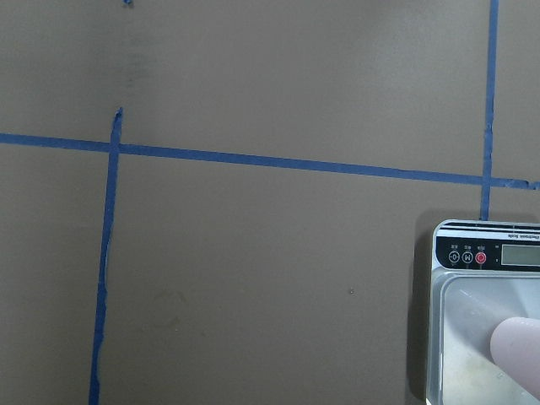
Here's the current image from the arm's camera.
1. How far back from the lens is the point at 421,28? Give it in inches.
16.9 in
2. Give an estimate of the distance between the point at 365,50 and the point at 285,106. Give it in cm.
10.8 cm
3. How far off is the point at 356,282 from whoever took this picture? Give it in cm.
42.2 cm
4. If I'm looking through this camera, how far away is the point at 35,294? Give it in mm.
392 mm
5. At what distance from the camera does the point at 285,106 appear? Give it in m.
0.417 m
